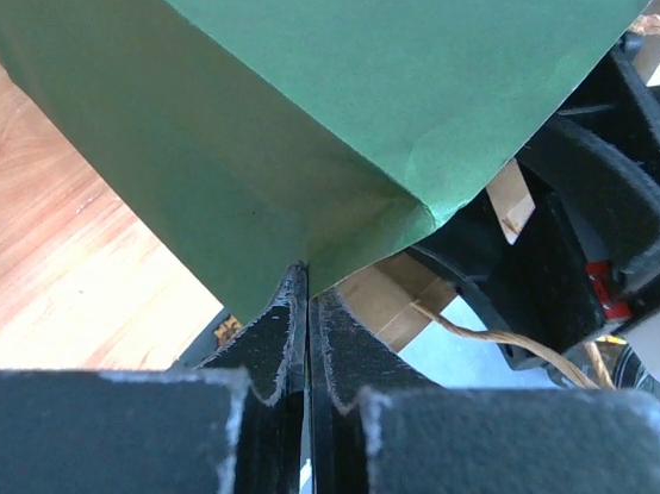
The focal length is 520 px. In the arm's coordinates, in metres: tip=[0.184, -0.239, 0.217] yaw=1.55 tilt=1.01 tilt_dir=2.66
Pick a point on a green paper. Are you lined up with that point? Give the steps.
Green paper: pixel (298, 76)
Spot straight below the gripper: (111, 231)
Gap right in the picture ≈ -0.022 m, after correcting for the viewing angle (in raw pixels, the point is right of the landing spot)
Gap up in the picture ≈ 0.049 m
Picture right, in the arm's axes = (cos(yaw), sin(yaw)) = (cos(1.55), sin(1.55)) = (0.021, 1.000)
Picture up, in the arm's axes = (-sin(yaw), cos(yaw)) = (-1.000, 0.021)
Move = gap right · picture right + gap up · picture up = -0.022 · (0.021, 1.000) + 0.049 · (-1.000, 0.021) = (-0.049, -0.021) m
New position = tip + move = (0.184, -0.239) + (-0.049, -0.021) = (0.135, -0.260) m
Length of the move = √((-0.049)² + (-0.021)²) = 0.053 m
Lined up (within 0.02 m)? 0.053 ≥ 0.02, so no
